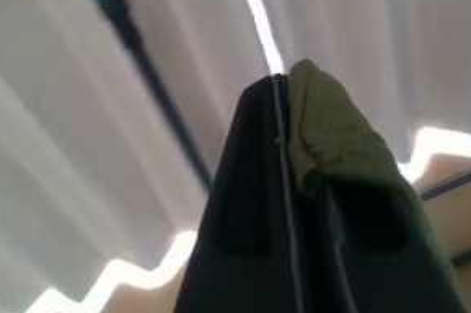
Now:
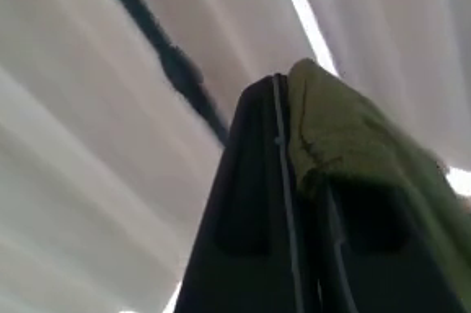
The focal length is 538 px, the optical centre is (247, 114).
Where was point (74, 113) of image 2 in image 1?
[3, 53]
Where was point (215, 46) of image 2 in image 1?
[156, 4]
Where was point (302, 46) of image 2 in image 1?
[241, 10]
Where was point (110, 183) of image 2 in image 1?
[36, 137]
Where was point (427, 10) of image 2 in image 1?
out of view
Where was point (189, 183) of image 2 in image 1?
[120, 149]
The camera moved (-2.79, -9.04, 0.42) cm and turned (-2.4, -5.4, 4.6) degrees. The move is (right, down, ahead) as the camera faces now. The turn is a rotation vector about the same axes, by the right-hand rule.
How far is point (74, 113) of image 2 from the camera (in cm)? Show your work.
In image 1: (3, 53)
Lens distortion: small
With the camera's turn undone = (3, 53) rotated by (2.4, 5.4, -4.6) degrees = (56, 50)
Shift in y = 50 − 113 = -63 px
Pixels from centre = 50 − 114 = -64 px
Depth = (focal length × move down − pixels from centre × move ahead) ÷ shift = (538 × (-9.04) − (-64) × 0.42) ÷ (-63) = (-4863.52 − (-26.88)) ÷ (-63) = -4836.64 ÷ (-63) = 76.8 cm
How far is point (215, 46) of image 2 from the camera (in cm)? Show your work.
In image 1: (156, 4)
Lens distortion: small
With the camera's turn undone = (156, 4) rotated by (2.4, 5.4, -4.6) degrees = (197, -13)
Shift in y = -13 − 46 = -59 px
Pixels from centre = -13 − 114 = -127 px
Depth = (focal length × move down − pixels from centre × move ahead) ÷ shift = (538 × (-9.04) − (-127) × 0.42) ÷ (-59) = (-4863.52 − (-53.34)) ÷ (-59) = -4810.18 ÷ (-59) = 81.5 cm
